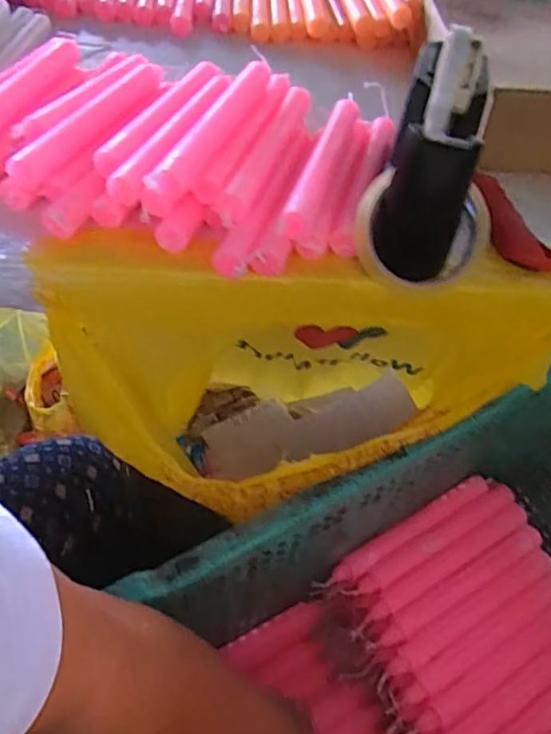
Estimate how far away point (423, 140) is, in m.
0.347
